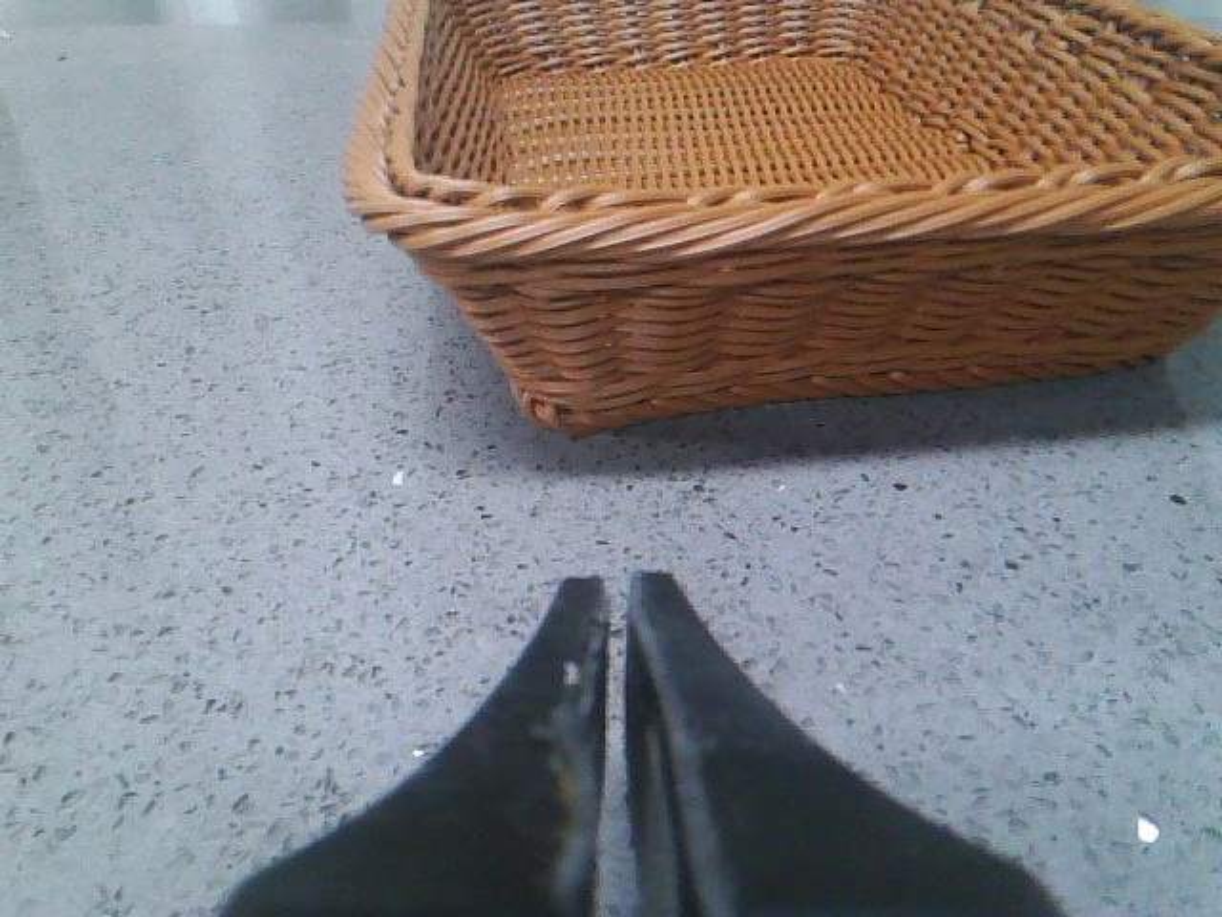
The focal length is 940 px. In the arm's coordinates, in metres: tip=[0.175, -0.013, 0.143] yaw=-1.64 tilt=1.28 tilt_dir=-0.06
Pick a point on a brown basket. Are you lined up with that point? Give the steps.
Brown basket: at (800, 287)
Where the gripper would land, going straight down: (599, 851)
Offset right in the picture ≈ 0.037 m
Offset up in the picture ≈ 0.091 m
Picture right, in the arm's axes = (cos(yaw), sin(yaw)) = (cos(-1.64), sin(-1.64)) = (-0.069, -0.998)
Picture up, in the arm's axes = (-sin(yaw), cos(yaw)) = (0.998, -0.069)
Move = offset right × picture right + offset up × picture up = 0.037 × (-0.069, -0.998) + 0.091 × (0.998, -0.069) = (0.088, -0.043) m
New position = tip + move = (0.175, -0.013) + (0.088, -0.043) = (0.263, -0.056) m
Length of the move = √(0.088² + (-0.043)²) = 0.098 m
Lined up (within 0.02 m)? 0.098 ≥ 0.02, so no
